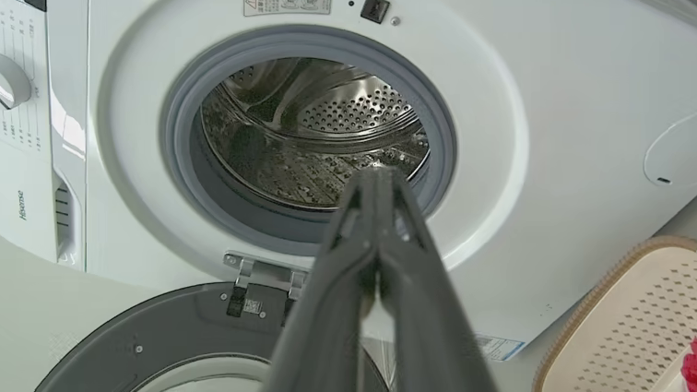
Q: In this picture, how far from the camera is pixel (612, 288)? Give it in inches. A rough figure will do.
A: about 20 in
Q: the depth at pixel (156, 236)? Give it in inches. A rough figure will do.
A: about 25 in
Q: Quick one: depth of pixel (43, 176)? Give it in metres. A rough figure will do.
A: about 0.56 m
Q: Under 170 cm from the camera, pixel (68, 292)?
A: yes
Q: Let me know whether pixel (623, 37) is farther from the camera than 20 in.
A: no
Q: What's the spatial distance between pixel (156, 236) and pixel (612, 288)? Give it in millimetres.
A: about 569 mm
